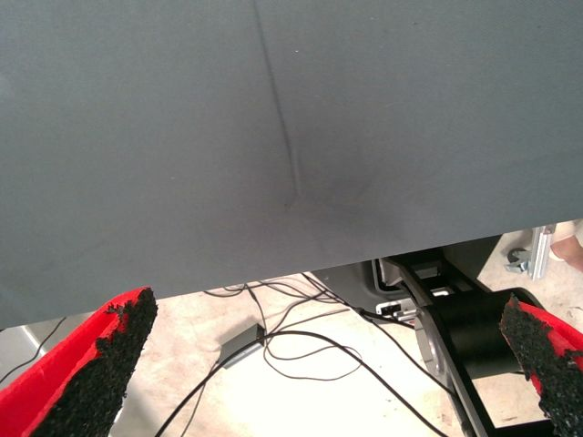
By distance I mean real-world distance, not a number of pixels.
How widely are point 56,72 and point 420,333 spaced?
59.1cm

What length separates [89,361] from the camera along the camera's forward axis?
0.226 ft

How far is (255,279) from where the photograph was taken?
29.3cm

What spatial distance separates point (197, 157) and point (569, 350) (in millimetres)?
223

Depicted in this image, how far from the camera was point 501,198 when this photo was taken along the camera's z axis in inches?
10.63

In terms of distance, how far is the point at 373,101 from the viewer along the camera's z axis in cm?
23.3

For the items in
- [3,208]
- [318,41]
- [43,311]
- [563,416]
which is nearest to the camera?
[563,416]

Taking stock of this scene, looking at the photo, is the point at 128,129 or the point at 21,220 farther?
the point at 21,220

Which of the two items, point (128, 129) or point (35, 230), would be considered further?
point (35, 230)

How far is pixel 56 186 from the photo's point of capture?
0.25 m

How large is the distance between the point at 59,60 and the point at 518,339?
267mm

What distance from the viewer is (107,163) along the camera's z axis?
0.794 ft

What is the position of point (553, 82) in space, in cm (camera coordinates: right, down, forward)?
(16.9, -9.3, 23.3)

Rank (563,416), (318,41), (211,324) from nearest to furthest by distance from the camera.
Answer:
(563,416) < (318,41) < (211,324)

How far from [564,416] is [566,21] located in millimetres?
244

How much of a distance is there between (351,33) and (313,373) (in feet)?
5.01

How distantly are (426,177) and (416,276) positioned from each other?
54.9 centimetres

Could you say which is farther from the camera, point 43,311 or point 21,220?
point 43,311

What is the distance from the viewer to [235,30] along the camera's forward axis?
8.25 inches

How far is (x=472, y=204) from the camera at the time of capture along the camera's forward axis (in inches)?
10.69

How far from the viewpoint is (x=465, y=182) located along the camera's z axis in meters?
0.26

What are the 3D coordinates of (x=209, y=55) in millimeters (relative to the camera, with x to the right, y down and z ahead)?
(-54, -102, 215)

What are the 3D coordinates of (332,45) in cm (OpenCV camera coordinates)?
(2.2, -10.9, 21.6)
